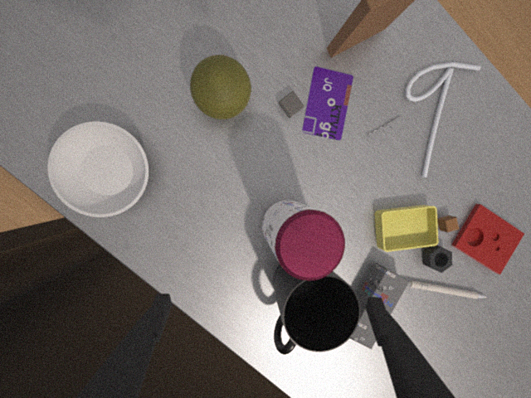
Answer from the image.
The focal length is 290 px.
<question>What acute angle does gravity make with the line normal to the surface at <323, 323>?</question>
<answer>around 88 deg</answer>
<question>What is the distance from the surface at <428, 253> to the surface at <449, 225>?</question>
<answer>around 1.8 inches</answer>
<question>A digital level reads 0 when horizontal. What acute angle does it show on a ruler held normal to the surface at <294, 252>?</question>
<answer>around 90 deg</answer>
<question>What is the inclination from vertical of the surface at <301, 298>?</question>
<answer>around 90 deg</answer>
